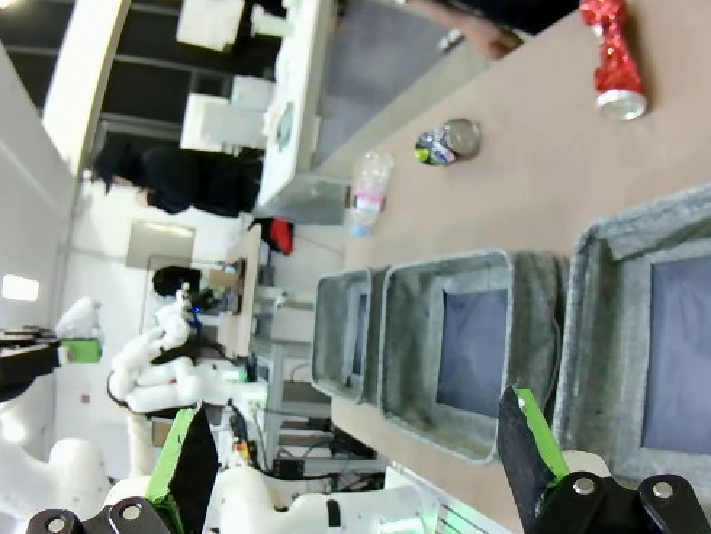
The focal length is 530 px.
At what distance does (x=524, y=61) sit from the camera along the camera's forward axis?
0.630m

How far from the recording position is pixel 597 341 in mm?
426

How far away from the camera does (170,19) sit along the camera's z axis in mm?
5876

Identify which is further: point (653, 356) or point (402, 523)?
point (402, 523)

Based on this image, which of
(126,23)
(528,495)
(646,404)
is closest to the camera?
(528,495)

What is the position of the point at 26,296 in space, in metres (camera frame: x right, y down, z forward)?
(-2.914, 0.262, 4.079)

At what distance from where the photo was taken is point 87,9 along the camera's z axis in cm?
517.3

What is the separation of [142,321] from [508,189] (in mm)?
5893

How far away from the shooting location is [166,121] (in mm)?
5932

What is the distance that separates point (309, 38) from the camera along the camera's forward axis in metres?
1.903

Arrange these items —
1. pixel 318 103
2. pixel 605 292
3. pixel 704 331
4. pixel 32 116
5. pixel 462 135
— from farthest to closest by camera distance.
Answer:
pixel 32 116, pixel 318 103, pixel 462 135, pixel 605 292, pixel 704 331

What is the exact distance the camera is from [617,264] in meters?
0.439

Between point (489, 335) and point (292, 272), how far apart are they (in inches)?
170.26

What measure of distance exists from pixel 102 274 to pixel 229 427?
4.078m

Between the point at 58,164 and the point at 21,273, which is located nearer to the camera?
the point at 21,273

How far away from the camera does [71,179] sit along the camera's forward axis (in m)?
5.259

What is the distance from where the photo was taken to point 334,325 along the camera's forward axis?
3.523ft

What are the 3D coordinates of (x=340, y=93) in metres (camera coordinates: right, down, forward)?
(-0.134, -1.593, 4.701)

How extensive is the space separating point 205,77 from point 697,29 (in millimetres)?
6457

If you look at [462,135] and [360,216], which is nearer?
[462,135]

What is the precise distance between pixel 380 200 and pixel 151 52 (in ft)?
19.594

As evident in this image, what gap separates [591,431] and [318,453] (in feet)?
7.456

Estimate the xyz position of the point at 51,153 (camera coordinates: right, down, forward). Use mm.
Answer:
(-2848, -1079, 4339)
